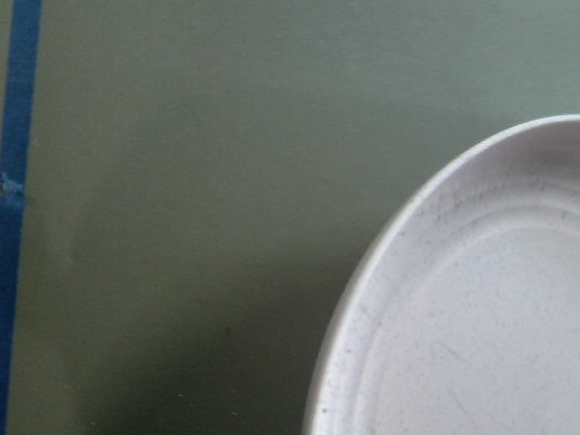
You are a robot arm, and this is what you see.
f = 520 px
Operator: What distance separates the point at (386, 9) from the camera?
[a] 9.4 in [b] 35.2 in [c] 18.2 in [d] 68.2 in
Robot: [a]
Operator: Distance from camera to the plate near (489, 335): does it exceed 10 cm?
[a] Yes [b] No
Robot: [a]
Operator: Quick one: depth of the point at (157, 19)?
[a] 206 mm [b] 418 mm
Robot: [a]
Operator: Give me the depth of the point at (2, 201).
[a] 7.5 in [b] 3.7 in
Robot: [a]
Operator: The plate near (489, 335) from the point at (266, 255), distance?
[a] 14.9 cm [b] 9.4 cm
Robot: [b]
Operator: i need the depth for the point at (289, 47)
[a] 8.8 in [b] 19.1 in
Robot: [a]
